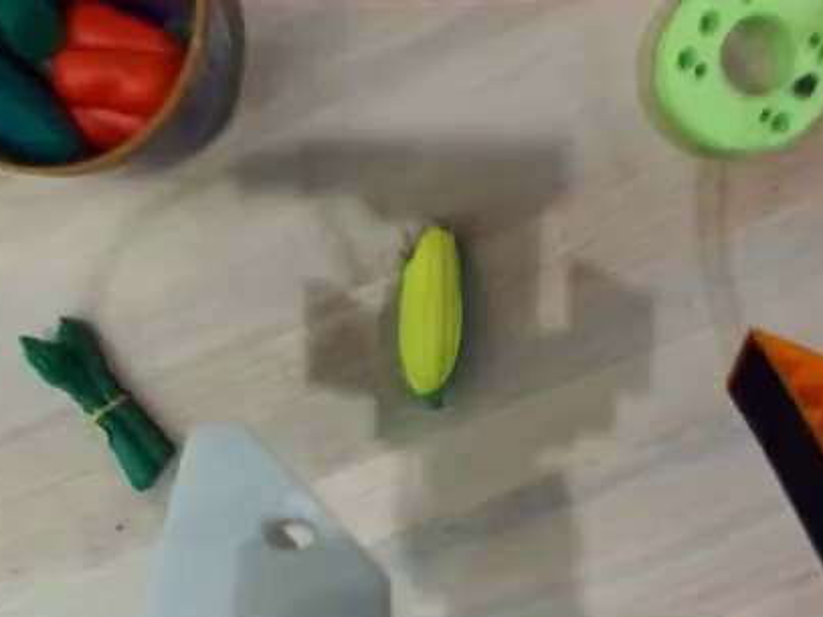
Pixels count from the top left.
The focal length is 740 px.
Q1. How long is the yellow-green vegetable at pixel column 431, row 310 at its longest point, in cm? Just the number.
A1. 9.3

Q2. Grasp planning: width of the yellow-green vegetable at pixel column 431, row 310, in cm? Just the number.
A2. 3.4

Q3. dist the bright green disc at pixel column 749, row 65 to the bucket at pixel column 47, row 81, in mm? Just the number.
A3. 363

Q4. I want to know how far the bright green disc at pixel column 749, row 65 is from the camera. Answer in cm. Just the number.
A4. 40.4

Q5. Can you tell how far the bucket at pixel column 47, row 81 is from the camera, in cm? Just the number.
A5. 34.1

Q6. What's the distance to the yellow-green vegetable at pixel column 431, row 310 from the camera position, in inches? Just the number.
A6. 14.7

